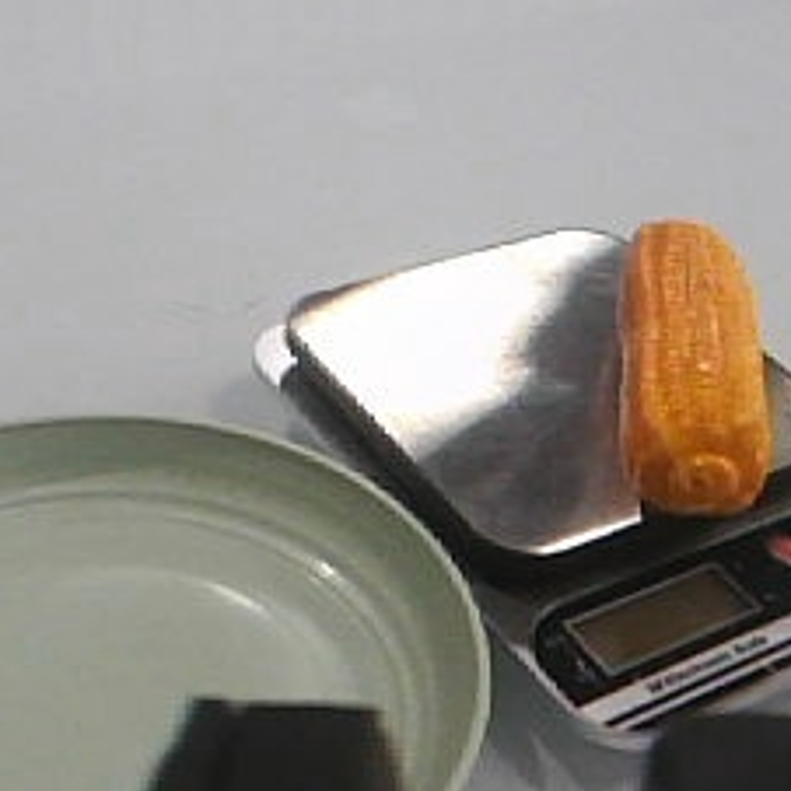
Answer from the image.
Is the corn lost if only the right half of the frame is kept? No.
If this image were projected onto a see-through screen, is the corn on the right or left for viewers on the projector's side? Right.
